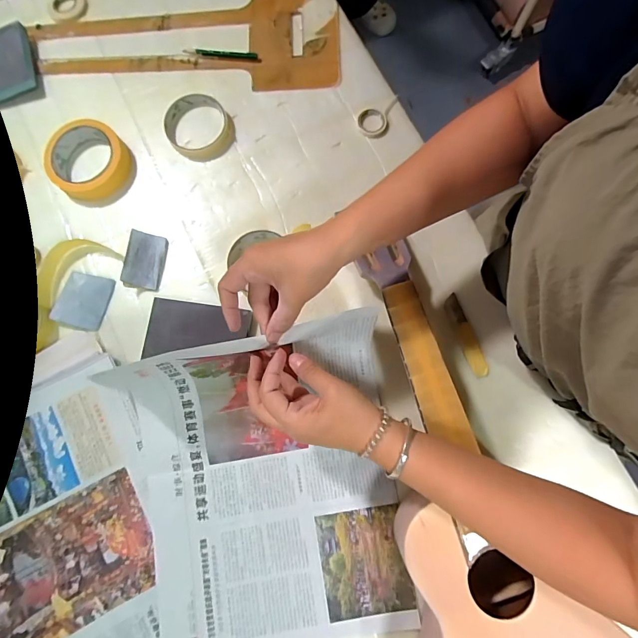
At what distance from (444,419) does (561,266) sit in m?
0.20

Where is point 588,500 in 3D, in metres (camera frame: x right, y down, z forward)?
(0.205, 0.139, 0.292)

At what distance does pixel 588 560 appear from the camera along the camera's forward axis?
0.841 ft

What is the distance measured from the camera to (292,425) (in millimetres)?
318

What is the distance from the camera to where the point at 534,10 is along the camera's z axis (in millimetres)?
1102

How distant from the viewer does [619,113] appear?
7.32 inches

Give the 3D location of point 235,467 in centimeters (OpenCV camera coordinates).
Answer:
(-9.3, 16.7, 43.0)

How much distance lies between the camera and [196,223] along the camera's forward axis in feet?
1.63

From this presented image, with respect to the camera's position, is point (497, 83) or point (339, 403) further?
point (497, 83)

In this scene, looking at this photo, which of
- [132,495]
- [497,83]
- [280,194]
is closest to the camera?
[132,495]

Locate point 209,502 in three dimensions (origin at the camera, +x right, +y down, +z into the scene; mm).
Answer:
(-121, 203, 424)

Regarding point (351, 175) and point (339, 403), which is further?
point (351, 175)

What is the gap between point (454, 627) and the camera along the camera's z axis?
0.33 meters

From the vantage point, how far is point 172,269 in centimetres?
48.7

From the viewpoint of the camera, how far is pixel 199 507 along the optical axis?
0.42 meters

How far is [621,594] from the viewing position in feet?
0.81

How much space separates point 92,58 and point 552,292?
0.65 meters

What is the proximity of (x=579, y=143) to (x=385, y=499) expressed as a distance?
371mm

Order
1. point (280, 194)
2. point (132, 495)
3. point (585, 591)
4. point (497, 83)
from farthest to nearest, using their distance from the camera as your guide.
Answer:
point (497, 83) → point (280, 194) → point (132, 495) → point (585, 591)

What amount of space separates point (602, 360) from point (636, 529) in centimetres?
14.5

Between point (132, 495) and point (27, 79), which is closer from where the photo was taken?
point (132, 495)

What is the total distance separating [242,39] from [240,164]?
187mm

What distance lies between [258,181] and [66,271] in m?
0.27
